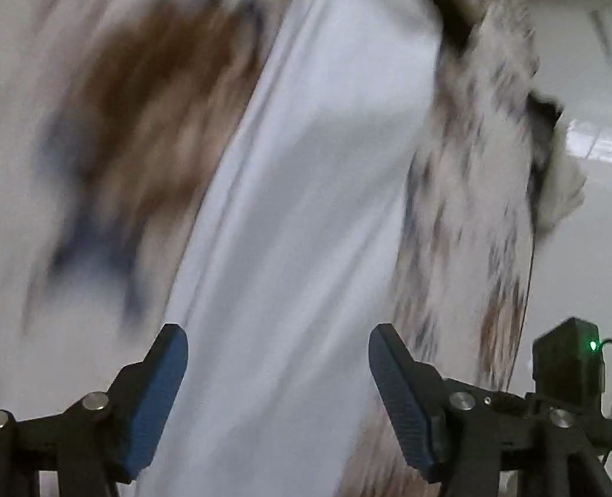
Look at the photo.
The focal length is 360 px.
Report the point-to-point distance between the spot at (x=372, y=100) and the white garment @ (x=303, y=200). Report lengths in cm. Don't guess: give not visible if it isn't shown.
Answer:
13 cm
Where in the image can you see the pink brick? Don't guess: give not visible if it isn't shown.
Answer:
not visible
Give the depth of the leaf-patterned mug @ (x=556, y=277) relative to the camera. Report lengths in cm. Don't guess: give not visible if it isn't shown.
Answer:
not visible
